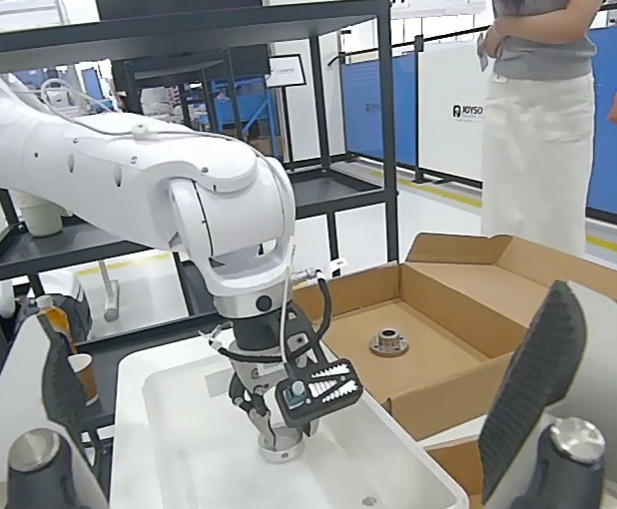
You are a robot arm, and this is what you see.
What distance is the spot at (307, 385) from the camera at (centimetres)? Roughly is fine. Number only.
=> 40
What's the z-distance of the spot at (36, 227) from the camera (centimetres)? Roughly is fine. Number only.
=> 98
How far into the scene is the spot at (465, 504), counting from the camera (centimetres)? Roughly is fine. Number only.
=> 31
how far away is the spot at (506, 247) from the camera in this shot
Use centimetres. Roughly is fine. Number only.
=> 85
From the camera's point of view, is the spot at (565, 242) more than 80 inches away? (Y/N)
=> N
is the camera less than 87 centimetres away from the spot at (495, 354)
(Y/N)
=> Y
